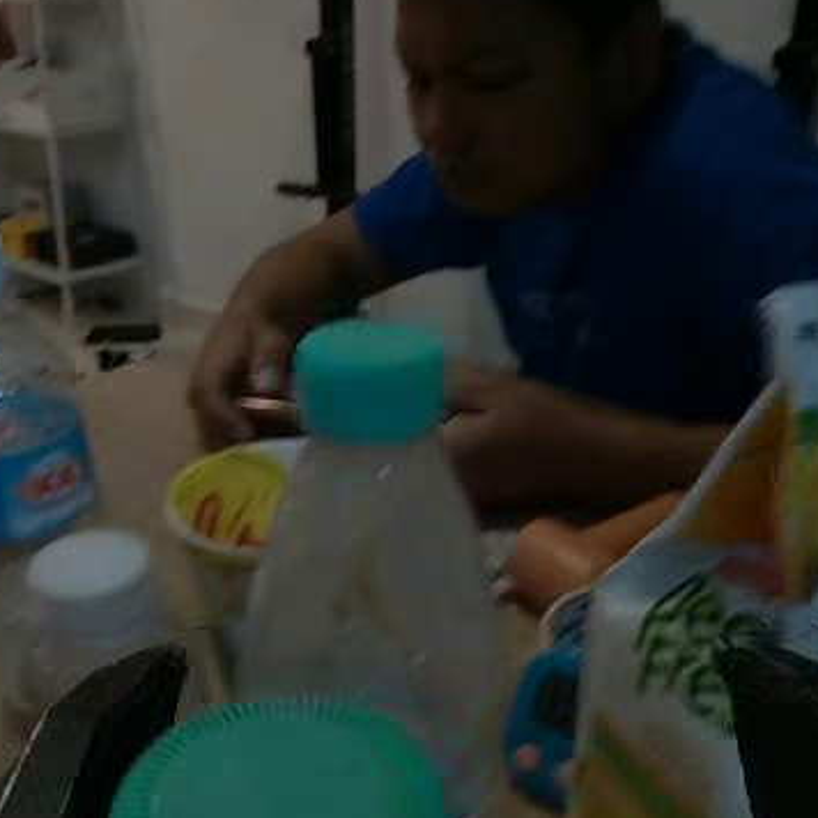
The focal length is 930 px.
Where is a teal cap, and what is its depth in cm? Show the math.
Pixel: (373, 380)
Edges: (297, 382), (444, 382)
Apparent span = 444 - 297 = 147 px
Actual span ~ 2.9 cm
Distance from the camera = focal length * actual span / apparent span = 930 * 2.9 / 147 = 18.3 cm
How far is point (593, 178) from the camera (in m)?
0.633
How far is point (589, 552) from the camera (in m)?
0.493
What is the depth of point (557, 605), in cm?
45.1
